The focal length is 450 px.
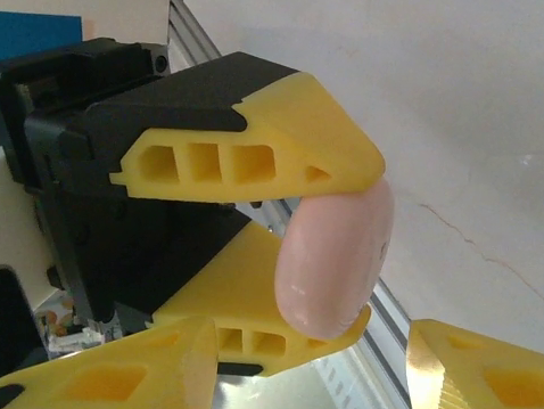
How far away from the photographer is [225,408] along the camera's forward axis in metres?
0.660

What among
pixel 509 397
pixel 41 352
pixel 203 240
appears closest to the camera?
pixel 509 397

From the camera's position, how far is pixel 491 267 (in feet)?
0.665

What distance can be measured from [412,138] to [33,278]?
18.7 cm

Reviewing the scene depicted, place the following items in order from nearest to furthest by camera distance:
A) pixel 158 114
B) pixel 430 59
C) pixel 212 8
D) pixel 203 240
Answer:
pixel 158 114, pixel 203 240, pixel 430 59, pixel 212 8

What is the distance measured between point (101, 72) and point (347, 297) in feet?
0.309

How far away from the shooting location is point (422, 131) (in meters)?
0.231

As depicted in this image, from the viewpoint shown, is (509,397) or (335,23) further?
(335,23)

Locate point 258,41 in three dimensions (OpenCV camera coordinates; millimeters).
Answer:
(-12, -150, 405)

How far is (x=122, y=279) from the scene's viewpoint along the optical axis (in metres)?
0.154

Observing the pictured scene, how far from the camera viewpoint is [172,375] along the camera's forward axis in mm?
70

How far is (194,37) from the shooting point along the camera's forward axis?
58.0 centimetres

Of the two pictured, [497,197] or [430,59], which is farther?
[430,59]

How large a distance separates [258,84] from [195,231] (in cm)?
7.5

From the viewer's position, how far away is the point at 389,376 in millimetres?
287

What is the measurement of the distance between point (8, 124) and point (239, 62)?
67 mm

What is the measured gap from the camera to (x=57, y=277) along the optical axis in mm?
152

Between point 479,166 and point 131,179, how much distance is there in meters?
0.157

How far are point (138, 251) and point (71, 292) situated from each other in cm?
2.4

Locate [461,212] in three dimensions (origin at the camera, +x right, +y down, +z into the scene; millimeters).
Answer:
(94, 4, 214)

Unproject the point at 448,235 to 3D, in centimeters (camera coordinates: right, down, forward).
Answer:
(9.1, 1.6, 22.4)

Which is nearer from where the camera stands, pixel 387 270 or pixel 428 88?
pixel 428 88

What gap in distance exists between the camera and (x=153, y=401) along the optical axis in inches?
2.49
